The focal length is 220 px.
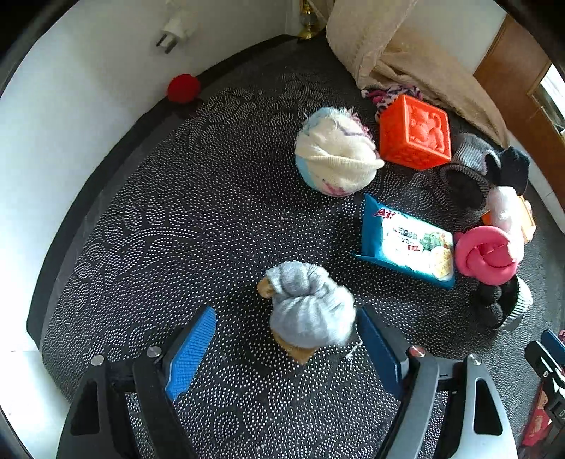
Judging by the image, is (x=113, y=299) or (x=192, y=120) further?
(x=192, y=120)

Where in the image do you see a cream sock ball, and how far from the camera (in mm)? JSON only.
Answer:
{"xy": [335, 151], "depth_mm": 131}

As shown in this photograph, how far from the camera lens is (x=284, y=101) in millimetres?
196

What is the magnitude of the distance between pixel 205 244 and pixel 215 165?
0.069m

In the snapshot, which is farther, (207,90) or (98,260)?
(207,90)

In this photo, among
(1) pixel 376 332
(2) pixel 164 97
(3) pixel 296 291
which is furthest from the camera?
(2) pixel 164 97

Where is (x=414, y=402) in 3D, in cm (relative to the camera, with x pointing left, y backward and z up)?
(-4.0, -4.5, -4.8)

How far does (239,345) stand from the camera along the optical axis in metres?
0.130

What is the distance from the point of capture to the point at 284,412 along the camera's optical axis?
0.117 metres

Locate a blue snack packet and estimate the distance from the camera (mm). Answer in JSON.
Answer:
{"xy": [406, 244], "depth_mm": 131}

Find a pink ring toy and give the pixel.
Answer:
(486, 253)

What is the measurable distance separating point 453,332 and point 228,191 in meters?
0.225

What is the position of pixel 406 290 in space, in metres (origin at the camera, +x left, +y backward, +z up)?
(-0.093, -0.145, -0.033)

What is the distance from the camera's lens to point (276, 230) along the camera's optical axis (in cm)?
15.2

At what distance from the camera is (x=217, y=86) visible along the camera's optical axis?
0.664 ft

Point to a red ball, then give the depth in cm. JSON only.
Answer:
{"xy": [183, 88], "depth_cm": 17.5}

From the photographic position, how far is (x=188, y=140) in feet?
0.570

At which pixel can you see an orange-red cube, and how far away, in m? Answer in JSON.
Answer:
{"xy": [415, 132], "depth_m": 0.138}

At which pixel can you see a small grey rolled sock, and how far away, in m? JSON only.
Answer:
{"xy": [309, 311], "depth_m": 0.108}

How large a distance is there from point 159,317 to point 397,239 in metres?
0.173

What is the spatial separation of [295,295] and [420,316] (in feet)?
0.347

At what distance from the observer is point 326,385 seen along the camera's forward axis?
12.5 centimetres

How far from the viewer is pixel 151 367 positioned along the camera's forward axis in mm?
60
